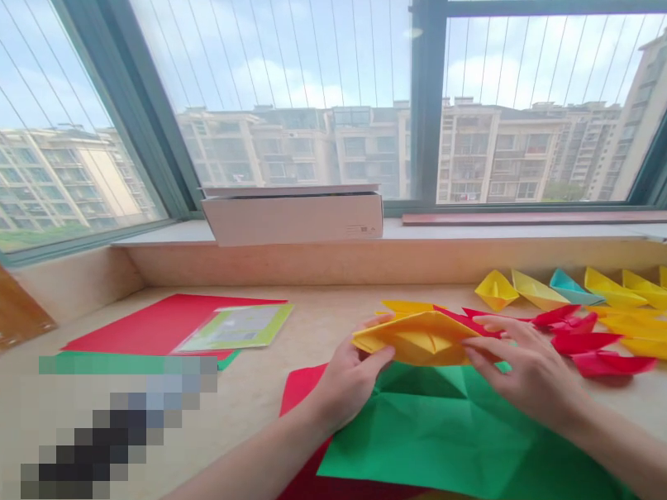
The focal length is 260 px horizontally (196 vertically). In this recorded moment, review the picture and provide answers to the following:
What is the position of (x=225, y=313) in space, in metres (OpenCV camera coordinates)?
(-0.217, 0.179, 0.613)

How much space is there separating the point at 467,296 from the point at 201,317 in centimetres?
57.2

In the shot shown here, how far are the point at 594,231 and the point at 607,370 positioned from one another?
474 mm

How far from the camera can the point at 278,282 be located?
0.724 meters

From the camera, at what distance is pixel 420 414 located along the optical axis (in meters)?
0.264

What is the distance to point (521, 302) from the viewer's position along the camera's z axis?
502 mm

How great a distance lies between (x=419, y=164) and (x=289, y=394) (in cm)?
77.3

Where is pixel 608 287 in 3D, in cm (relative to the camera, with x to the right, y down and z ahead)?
(59.8, 10.7, 44.6)

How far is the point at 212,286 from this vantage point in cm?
76.9

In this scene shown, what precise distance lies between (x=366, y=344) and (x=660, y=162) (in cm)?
112.3

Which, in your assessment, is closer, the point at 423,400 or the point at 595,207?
the point at 423,400

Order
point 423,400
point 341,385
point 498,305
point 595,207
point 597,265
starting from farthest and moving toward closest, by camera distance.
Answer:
1. point 595,207
2. point 597,265
3. point 498,305
4. point 423,400
5. point 341,385

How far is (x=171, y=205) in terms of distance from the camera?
0.956m

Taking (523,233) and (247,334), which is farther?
(523,233)

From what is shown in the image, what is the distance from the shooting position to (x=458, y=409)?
265 millimetres

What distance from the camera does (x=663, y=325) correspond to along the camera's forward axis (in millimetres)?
331

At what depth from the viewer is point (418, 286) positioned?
63.3cm

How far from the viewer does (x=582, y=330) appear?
35.6 centimetres

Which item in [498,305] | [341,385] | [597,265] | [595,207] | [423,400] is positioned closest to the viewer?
[341,385]

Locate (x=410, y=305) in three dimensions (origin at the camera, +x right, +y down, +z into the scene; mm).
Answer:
(145, 140, 469)

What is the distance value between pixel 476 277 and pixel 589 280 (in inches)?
10.08

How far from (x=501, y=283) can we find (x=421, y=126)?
59.6cm
